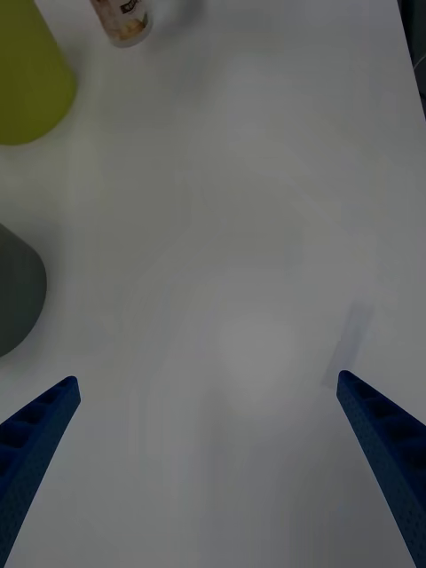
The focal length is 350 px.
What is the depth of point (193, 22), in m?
0.502
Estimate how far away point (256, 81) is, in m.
0.453
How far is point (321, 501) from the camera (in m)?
0.291
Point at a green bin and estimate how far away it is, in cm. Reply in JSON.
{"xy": [26, 80], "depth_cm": 42.6}
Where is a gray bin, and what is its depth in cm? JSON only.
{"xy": [13, 293], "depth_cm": 35.6}
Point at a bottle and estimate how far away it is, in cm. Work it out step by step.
Position in the image: (123, 22)
Edges: (101, 23), (149, 23)
Size in the image = 149 - 101 = 48 px
Actual size: about 6.8 cm
Distance = focal length * actual size / size in the image = 350 * 6.8 / 48 = 49.6 cm
